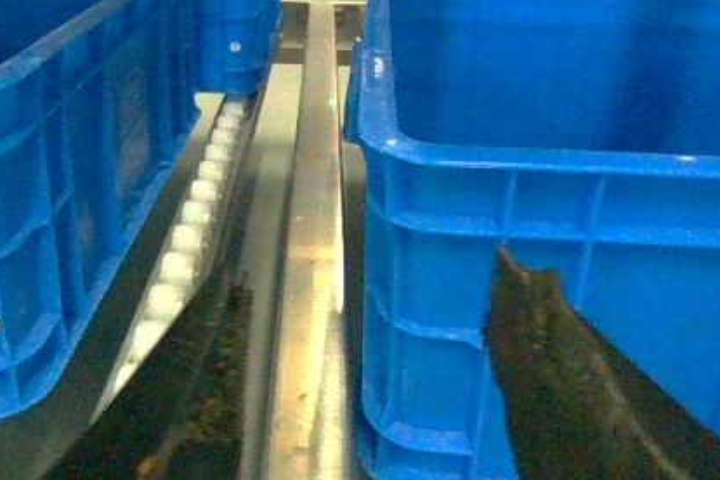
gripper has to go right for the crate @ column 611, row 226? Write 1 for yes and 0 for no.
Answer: 1
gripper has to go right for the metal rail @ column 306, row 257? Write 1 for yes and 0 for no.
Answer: 0
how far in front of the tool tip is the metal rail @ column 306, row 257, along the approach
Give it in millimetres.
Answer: About 270 mm.
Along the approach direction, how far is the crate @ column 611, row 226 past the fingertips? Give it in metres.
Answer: About 0.113 m.
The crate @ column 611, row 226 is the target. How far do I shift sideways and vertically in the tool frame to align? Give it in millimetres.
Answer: 94 mm right, 77 mm down.
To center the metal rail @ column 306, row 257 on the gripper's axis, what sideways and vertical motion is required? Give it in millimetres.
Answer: 10 mm left, 223 mm down.
